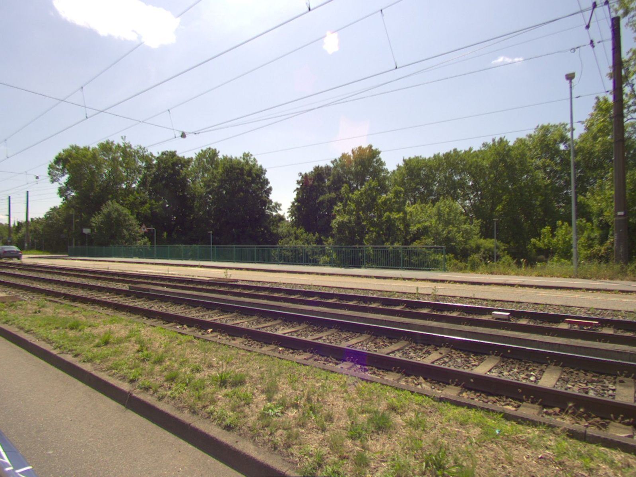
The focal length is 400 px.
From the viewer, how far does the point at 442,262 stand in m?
22.3

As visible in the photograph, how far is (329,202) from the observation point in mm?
63507

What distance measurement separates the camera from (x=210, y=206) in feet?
202

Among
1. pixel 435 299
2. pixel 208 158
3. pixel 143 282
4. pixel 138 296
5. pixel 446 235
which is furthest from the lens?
pixel 208 158

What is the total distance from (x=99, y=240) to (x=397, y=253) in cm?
4159

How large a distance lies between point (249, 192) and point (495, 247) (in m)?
33.1

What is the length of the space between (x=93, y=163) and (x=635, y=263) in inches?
2380

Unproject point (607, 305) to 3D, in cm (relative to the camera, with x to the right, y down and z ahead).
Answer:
(686, 154, 965)

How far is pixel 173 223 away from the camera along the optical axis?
7003 centimetres

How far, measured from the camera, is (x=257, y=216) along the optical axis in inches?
2341

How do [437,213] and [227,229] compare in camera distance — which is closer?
[437,213]

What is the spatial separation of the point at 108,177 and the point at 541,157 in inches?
2929

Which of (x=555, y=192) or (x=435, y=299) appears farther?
(x=555, y=192)

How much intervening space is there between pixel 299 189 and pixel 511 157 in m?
35.7

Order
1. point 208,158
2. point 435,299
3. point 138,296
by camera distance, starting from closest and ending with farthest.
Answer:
point 435,299 < point 138,296 < point 208,158

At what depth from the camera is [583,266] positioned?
17.5m

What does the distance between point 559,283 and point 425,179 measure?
173ft

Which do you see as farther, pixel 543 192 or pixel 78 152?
pixel 543 192

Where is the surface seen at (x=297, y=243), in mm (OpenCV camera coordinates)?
(-2980, 742, 56902)

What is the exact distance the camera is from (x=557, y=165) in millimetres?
69308

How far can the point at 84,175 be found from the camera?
5424 centimetres

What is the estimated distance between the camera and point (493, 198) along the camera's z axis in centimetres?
6700

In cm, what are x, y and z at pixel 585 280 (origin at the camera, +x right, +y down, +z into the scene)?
(1043, 162, 1584)
